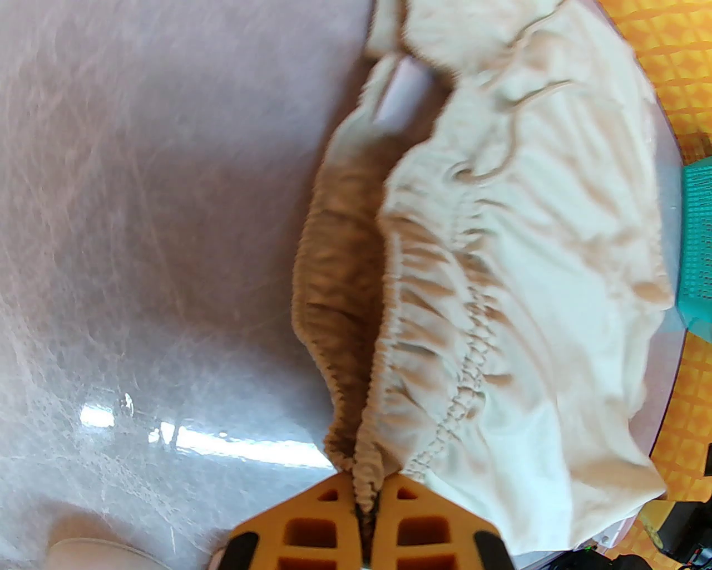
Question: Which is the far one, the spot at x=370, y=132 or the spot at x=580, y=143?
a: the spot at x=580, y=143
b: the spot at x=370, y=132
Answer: a

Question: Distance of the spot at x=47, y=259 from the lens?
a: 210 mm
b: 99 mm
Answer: b

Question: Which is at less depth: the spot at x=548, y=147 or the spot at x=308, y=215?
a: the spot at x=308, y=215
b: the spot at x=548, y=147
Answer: a

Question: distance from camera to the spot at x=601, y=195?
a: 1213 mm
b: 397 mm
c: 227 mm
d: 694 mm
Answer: c

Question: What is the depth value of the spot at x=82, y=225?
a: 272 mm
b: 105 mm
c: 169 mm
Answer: b

